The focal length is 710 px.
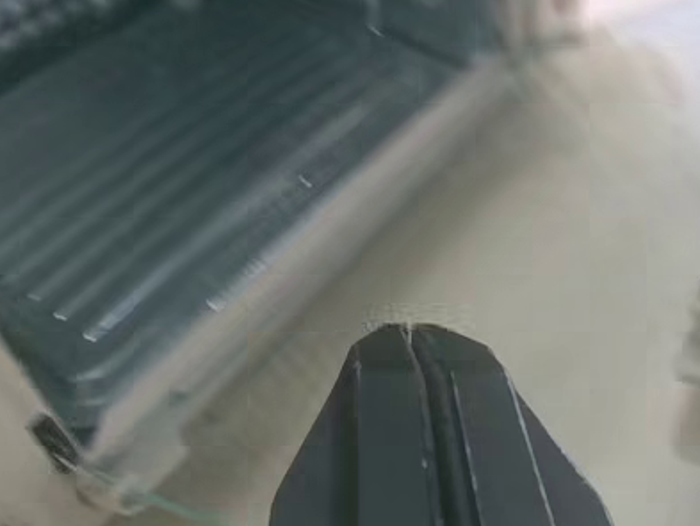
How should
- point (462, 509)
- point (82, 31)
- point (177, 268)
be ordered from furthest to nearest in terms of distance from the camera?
point (82, 31), point (177, 268), point (462, 509)

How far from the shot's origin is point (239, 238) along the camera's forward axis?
244 millimetres

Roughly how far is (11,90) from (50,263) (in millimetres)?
134

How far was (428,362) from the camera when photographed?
0.078 meters

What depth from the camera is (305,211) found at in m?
0.245

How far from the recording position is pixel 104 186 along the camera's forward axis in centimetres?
27.9

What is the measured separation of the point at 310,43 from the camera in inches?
13.41

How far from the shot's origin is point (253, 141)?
28.8 centimetres

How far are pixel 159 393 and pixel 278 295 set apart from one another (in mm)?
48

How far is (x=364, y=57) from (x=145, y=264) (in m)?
0.149

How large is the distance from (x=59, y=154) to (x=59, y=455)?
0.160 meters

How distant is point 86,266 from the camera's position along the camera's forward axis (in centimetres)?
24.5

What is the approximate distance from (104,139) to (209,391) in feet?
0.494

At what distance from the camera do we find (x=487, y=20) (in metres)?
0.316

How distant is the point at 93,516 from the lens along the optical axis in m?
0.192

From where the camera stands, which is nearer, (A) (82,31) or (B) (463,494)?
(B) (463,494)

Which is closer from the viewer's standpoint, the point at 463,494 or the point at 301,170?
the point at 463,494

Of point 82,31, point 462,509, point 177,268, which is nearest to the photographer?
point 462,509

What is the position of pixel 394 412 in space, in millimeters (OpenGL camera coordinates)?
(5, -15, -71)

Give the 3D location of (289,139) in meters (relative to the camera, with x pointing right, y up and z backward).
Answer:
(-0.024, 0.049, -0.286)

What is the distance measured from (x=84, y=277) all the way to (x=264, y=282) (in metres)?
0.068

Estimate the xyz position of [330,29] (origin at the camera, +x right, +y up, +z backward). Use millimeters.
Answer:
(-9, 113, -348)

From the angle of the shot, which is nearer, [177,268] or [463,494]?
[463,494]
